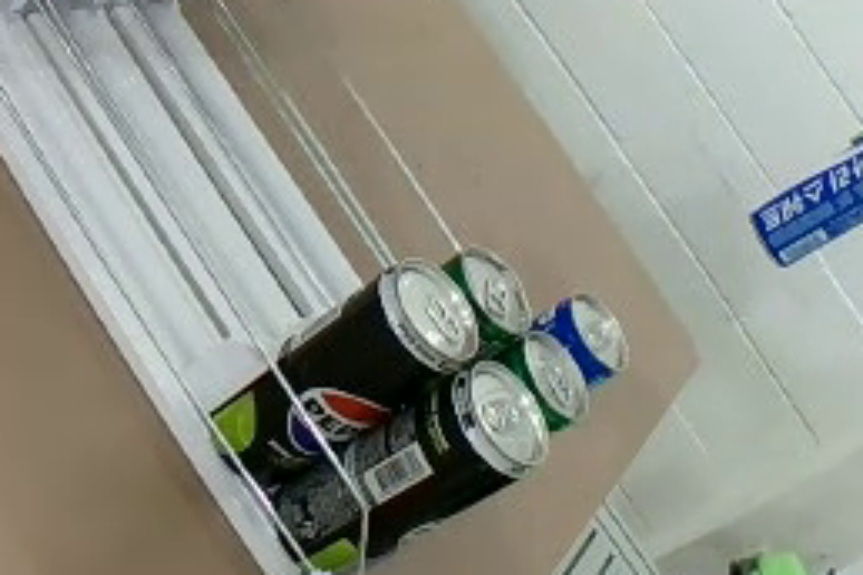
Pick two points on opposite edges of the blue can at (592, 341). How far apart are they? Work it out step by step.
Real span: about 4.9 cm
Opposite edges: (559, 305), (618, 368)
Span in pixels = sqrt((618 - 559)^2 + (368 - 305)^2) = 86 px
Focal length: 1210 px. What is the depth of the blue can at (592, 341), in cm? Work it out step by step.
Distance from the camera = focal length * real span / span in pixels = 1210 * 4.9 / 86 = 68.9 cm
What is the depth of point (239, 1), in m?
0.866
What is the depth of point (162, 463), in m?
0.567
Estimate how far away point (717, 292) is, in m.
2.156
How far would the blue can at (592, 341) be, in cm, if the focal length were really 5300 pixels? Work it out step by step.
Distance from the camera = focal length * real span / span in pixels = 5300 * 4.9 / 86 = 302.0 cm
